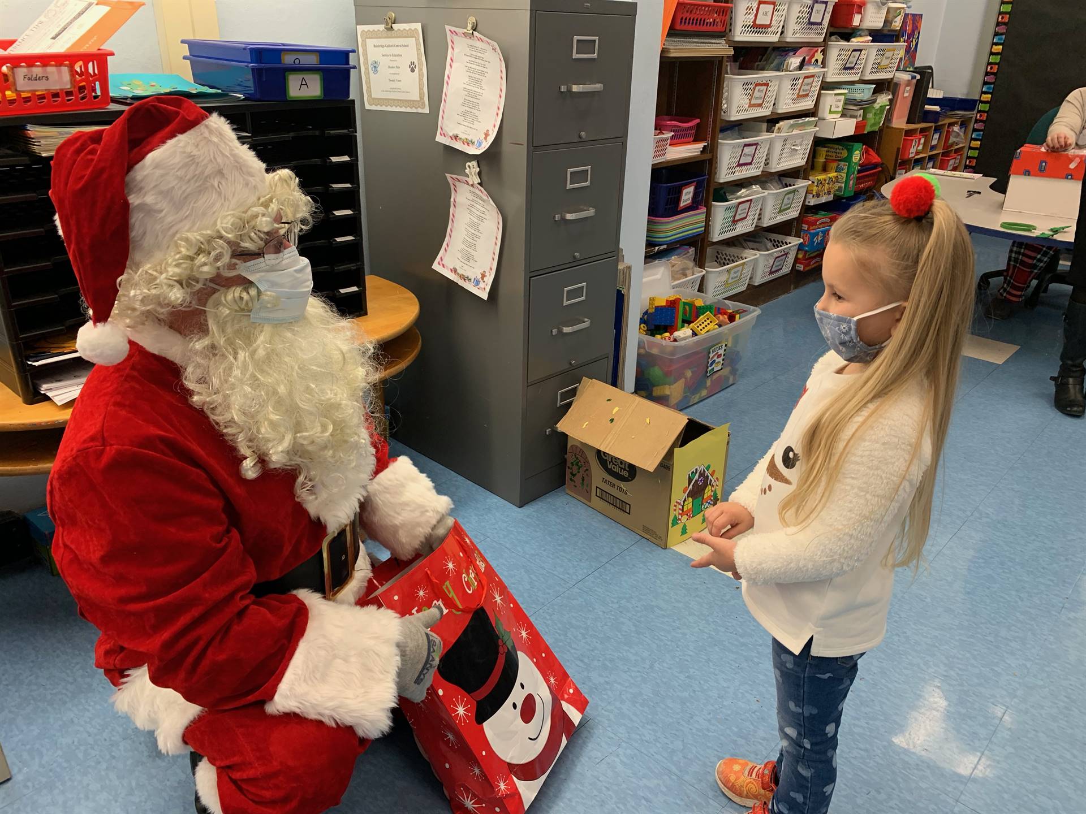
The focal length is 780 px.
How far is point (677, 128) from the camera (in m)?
3.344
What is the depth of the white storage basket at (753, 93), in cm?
352.3
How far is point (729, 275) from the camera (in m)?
3.918
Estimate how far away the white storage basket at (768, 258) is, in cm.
423.4
